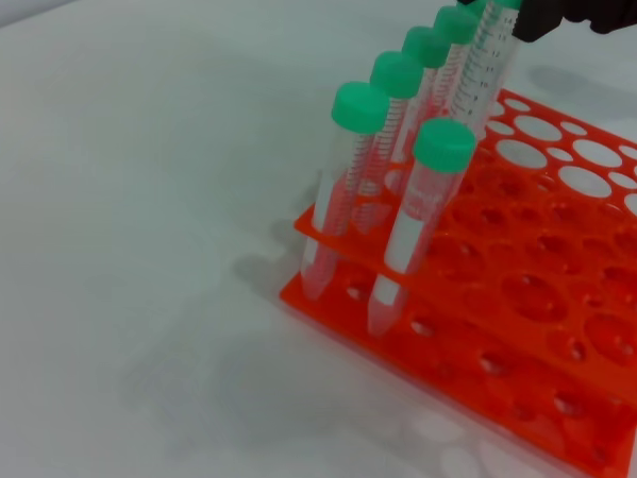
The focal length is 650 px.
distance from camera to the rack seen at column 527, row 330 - 25 centimeters
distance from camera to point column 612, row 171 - 37 centimeters
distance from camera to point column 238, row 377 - 28 centimeters
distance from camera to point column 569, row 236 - 33 centimeters
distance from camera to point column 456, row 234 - 30 centimeters
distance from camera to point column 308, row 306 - 30 centimeters
